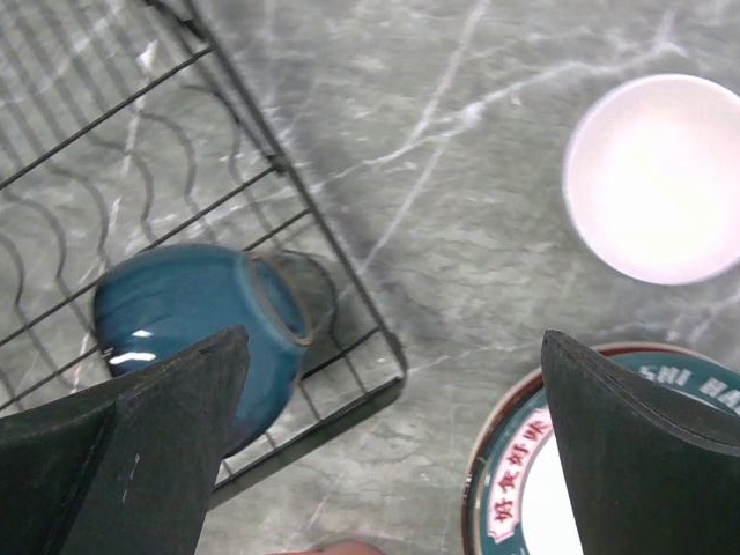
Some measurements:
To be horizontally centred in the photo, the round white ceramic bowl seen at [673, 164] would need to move left.
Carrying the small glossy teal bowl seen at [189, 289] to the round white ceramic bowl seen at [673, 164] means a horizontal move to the right in the frame.
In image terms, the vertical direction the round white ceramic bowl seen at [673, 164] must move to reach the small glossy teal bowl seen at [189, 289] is down.
